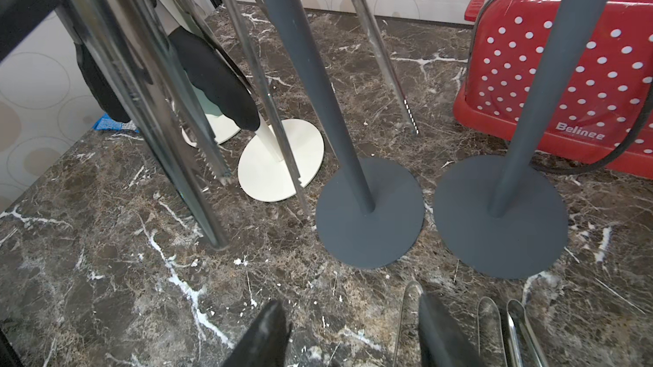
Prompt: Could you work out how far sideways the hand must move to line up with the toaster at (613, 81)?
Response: 9.1 inches right.

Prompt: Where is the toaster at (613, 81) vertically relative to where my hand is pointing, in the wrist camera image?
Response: 0.8 inches up.

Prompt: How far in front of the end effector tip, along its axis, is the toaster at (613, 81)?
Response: 7.6 inches.

